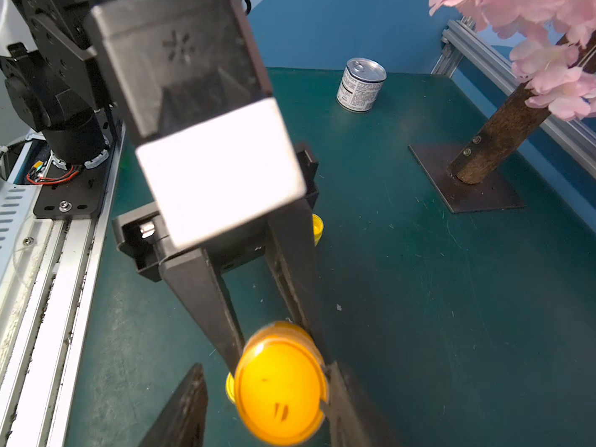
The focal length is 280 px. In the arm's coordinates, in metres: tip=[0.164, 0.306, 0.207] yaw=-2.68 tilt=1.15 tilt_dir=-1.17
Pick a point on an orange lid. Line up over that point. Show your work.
Orange lid: pixel (279, 400)
Where the gripper would land: (260, 387)
Error right in the picture ≈ 0.007 m
Error up in the picture ≈ -0.004 m
Picture right, in the arm's axes = (cos(yaw), sin(yaw)) = (cos(-2.68), sin(-2.68)) = (-0.895, -0.445)
Picture up, in the arm's axes = (-sin(yaw), cos(yaw)) = (0.445, -0.895)
Move = error right · picture right + error up · picture up = 0.007 · (-0.895, -0.445) + (-0.004) · (0.445, -0.895) = (-0.008, 0.000) m
New position = tip + move = (0.164, 0.306) + (-0.008, 0.000) = (0.156, 0.306) m
Length of the move = √((-0.008)² + 0.000²) = 0.008 m
Lined up already (within 0.02 m)? 0.008 < 0.02, so yes
